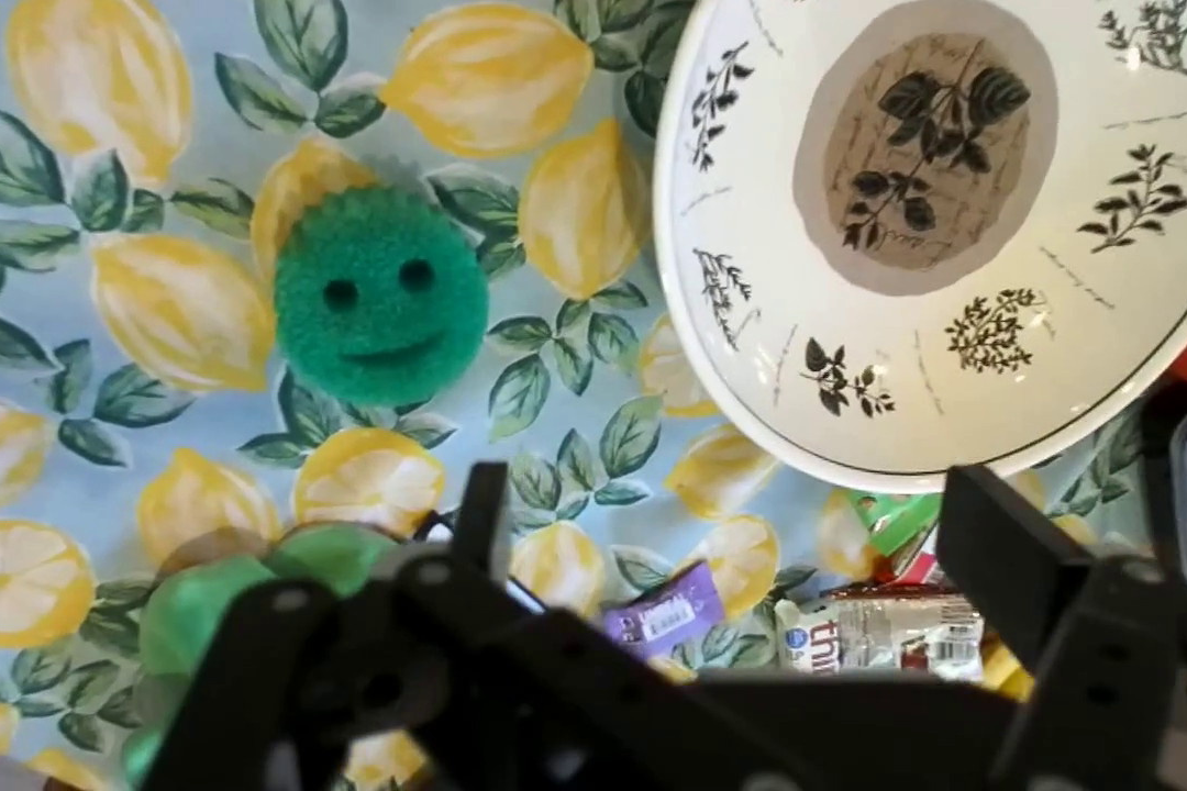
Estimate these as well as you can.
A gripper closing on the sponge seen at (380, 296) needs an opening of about 9.6 cm.
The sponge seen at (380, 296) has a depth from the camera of 35.7 cm.
